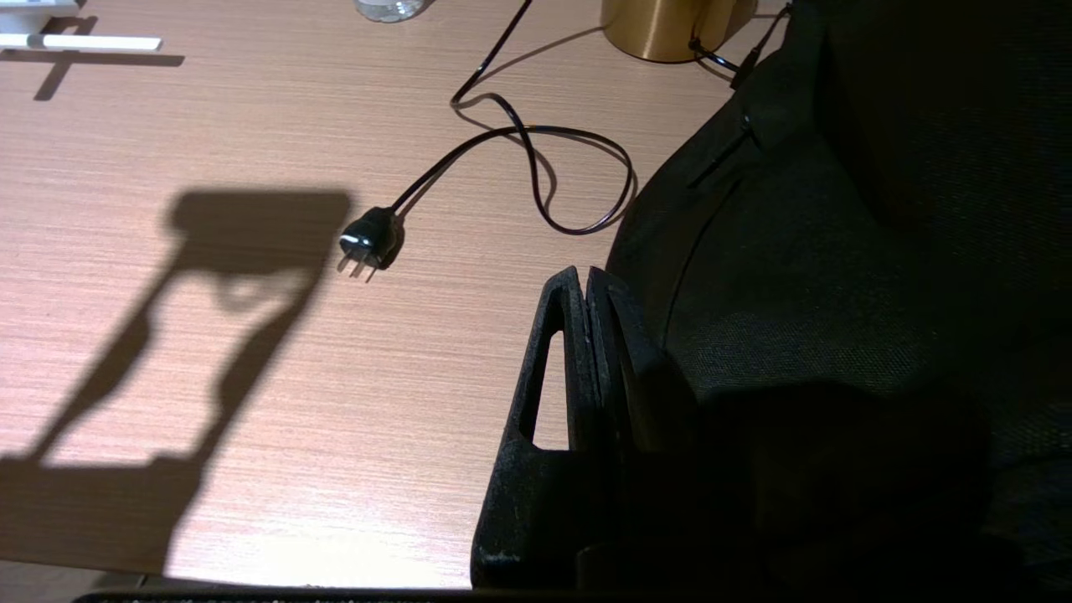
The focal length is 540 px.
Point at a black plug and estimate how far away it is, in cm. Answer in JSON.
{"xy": [370, 239], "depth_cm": 35.1}
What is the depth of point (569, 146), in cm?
41.7
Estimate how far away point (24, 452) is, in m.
0.31
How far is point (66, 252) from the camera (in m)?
0.37
